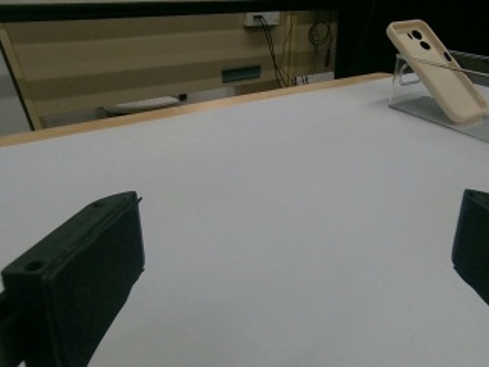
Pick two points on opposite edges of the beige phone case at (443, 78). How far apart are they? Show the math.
True span ≈ 17.3 cm
Edges: (399, 22), (476, 119)
Apparent span = sqrt((476 - 399)^2 + (119 - 22)^2) = 124 px
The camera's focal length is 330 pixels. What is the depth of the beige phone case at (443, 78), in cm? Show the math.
Distance from the camera = focal length * true span / apparent span = 330 * 17.3 / 124 = 46.0 cm
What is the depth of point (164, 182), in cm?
30.1
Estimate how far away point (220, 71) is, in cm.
155.5
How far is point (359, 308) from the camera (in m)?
0.187
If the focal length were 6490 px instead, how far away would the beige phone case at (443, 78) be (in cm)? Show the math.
Distance from the camera = focal length * true span / apparent span = 6490 * 17.3 / 124 = 905.5 cm
